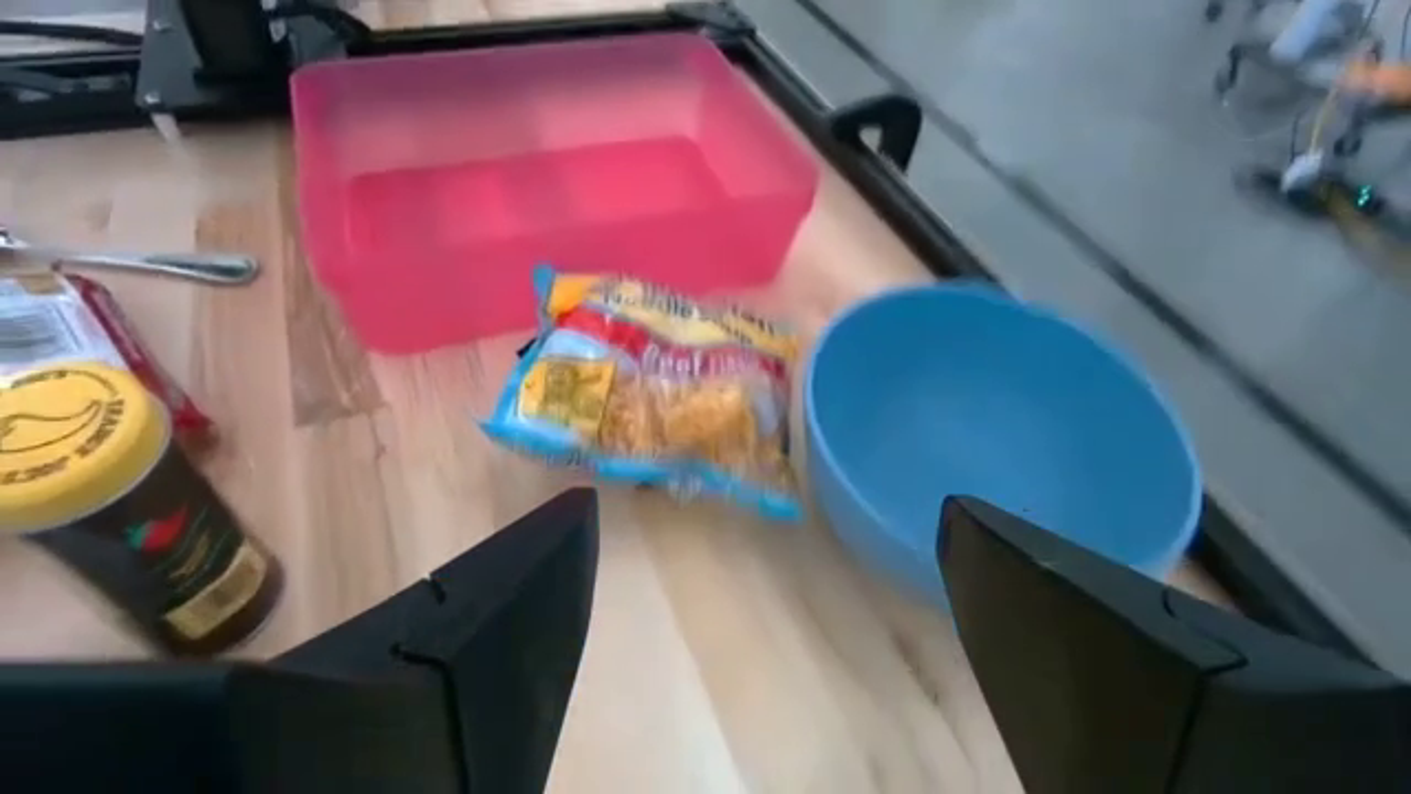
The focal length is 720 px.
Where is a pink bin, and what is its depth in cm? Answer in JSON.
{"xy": [552, 188], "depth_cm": 46.6}
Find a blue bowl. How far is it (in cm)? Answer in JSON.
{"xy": [1004, 477], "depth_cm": 33.1}
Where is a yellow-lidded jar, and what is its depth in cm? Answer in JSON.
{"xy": [111, 506], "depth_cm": 19.3}
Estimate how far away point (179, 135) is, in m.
0.465
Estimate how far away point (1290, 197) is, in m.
2.333
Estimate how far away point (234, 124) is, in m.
0.481
